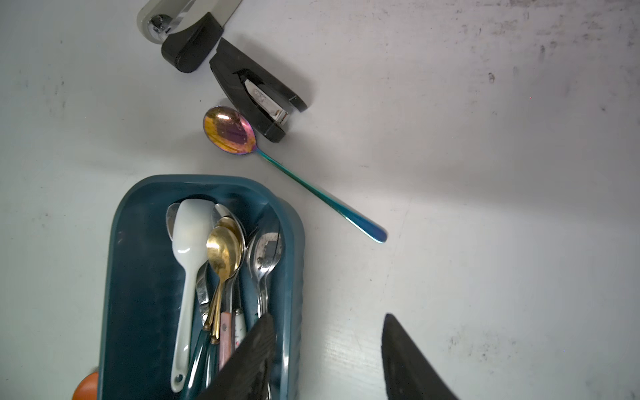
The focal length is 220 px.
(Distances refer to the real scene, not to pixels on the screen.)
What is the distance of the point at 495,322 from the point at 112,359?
326mm

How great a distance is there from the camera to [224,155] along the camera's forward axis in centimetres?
23.9

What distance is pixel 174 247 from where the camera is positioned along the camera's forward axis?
21.8 cm

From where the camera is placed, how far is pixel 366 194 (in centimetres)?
20.5

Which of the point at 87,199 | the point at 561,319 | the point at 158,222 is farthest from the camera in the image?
the point at 87,199

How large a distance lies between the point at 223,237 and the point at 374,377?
0.179 meters

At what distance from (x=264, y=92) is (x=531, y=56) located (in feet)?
0.745

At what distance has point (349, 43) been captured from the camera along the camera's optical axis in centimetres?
21.5

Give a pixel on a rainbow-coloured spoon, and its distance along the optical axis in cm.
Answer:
(228,130), 21.9 cm

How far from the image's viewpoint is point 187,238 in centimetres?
21.6

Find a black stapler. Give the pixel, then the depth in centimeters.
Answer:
(256, 90), 20.9 centimeters

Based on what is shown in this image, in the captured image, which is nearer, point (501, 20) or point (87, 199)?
point (501, 20)

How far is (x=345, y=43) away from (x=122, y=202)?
9.52 inches

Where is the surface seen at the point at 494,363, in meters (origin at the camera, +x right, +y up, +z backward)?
(0.140, -0.122, -0.178)

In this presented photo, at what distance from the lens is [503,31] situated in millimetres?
188

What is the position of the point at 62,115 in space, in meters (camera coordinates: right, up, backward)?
(-0.335, 0.101, -0.292)

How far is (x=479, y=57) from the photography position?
0.191m

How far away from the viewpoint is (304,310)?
21.3 cm

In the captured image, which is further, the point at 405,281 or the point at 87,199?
the point at 87,199
